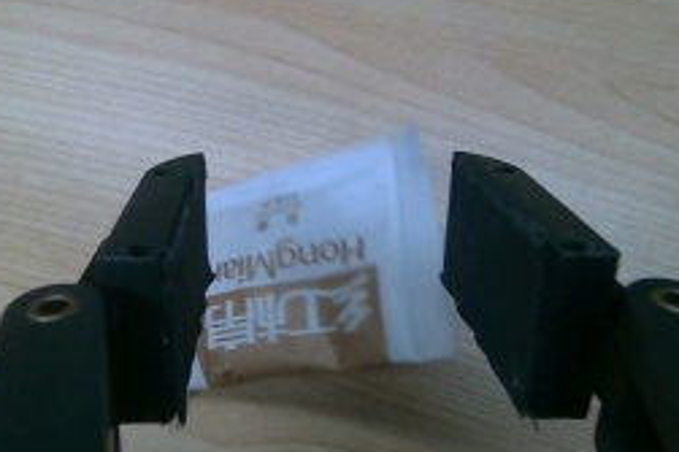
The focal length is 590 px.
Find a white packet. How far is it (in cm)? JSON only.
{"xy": [323, 318], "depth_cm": 12.8}
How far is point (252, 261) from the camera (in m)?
0.135
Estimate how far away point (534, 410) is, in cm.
7.5
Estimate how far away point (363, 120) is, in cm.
16.1
